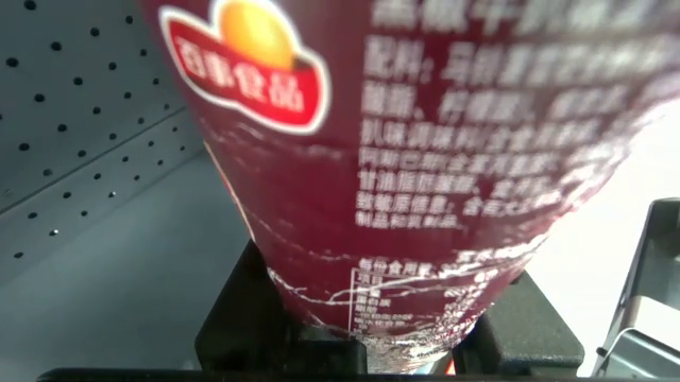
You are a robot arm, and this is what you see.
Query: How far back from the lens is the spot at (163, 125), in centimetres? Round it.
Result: 31 cm
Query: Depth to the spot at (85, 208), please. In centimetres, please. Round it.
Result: 29 cm
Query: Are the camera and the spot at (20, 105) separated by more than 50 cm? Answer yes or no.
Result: no
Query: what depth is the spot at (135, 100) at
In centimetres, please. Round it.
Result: 28 cm
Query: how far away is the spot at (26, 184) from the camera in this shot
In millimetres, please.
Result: 247 mm
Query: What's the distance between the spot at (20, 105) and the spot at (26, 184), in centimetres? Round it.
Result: 6 cm
